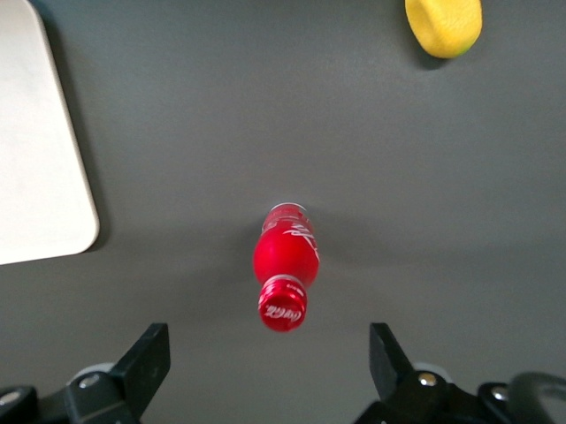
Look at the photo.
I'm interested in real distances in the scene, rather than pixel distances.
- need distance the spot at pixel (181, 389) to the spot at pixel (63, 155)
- Just about 0.294 meters.
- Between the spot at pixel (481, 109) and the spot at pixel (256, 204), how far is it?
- I'd say 0.245 meters.
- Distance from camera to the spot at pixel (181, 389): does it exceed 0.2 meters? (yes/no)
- yes
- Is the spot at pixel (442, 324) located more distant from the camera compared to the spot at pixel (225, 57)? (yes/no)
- yes
